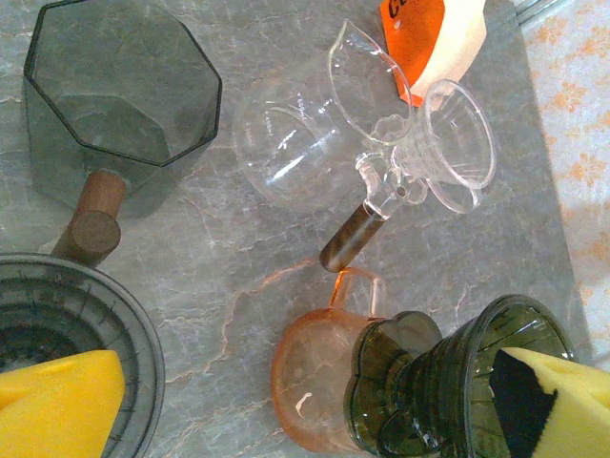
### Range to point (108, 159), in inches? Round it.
6 inches.

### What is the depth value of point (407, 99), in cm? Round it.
Around 43 centimeters.

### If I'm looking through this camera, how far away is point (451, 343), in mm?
166 millimeters or so.

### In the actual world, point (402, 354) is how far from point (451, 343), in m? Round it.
0.06 meters

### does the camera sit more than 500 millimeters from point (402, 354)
No.

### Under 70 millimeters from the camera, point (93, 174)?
No.

